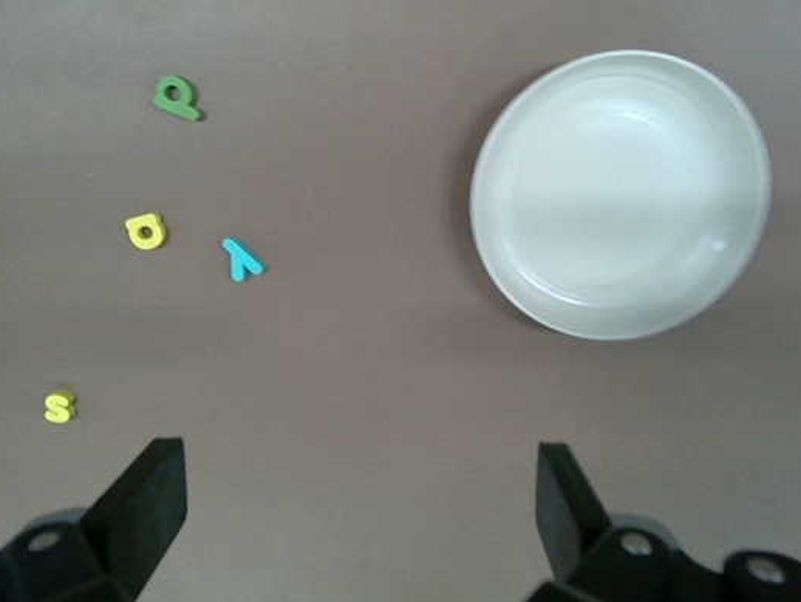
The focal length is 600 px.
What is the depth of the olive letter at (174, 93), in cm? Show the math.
Physical span ≈ 2.9 cm
Endpoints: (156, 86), (196, 103)
Span in pixels = √((196 − 156)² + (103 − 86)²) = 43 px
Distance from the camera = focal length × physical span / span in pixels = 600 × 2.9 / 43 = 40.5 cm
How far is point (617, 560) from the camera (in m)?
0.10
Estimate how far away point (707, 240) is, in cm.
42.2
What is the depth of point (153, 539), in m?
0.13
